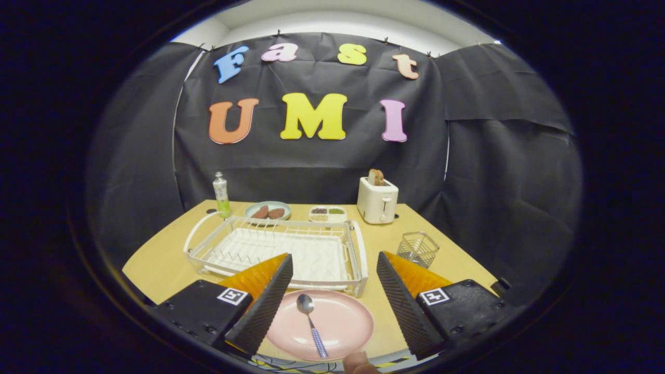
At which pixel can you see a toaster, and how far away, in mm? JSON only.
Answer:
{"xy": [377, 200], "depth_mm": 607}

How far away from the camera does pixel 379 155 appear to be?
88.6cm

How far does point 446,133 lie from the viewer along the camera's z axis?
0.89m

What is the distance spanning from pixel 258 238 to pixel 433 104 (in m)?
1.27

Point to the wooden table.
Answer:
(156, 265)

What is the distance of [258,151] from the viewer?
2.566ft

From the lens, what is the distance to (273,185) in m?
0.84

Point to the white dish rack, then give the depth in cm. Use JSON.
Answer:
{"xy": [275, 249], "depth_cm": 41.9}

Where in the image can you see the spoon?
[310, 322]

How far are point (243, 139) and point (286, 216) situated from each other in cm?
52.9

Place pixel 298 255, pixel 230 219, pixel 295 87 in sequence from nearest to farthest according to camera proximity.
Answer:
pixel 298 255
pixel 230 219
pixel 295 87

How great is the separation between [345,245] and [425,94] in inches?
44.14

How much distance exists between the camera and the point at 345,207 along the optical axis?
816 millimetres

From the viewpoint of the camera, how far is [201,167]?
72.1 cm

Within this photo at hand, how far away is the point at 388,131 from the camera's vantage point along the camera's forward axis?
85.1 cm

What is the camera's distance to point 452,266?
0.33m

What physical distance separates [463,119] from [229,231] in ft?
4.47

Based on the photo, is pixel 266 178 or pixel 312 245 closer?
pixel 312 245

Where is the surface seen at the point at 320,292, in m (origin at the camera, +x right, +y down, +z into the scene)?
(-0.033, 0.228, 0.270)

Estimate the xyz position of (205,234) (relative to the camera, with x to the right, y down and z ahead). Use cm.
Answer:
(-47.8, 17.8, 44.7)

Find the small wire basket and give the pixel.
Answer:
[418, 248]

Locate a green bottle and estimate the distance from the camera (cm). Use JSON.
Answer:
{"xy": [221, 195], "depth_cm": 55.1}

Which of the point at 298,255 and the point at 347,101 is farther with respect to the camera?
the point at 347,101
